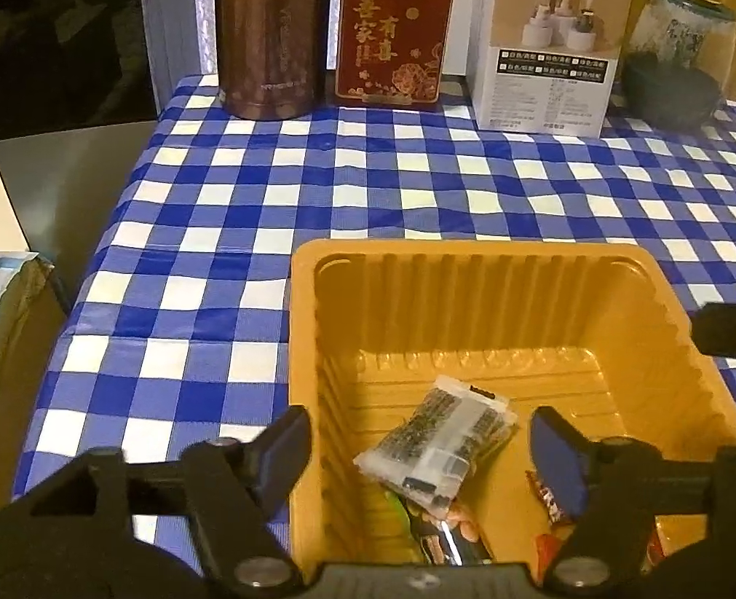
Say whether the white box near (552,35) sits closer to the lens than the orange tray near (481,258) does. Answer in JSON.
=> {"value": false}
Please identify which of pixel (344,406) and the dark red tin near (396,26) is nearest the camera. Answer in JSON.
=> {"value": "pixel (344,406)"}
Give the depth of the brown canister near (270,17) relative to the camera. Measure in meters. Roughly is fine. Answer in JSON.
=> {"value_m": 0.44}
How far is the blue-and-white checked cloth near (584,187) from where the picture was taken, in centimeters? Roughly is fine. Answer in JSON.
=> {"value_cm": 45}
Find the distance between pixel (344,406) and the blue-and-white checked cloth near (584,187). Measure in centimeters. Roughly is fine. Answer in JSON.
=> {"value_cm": 31}
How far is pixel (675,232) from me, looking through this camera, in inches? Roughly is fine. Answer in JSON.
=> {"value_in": 16}
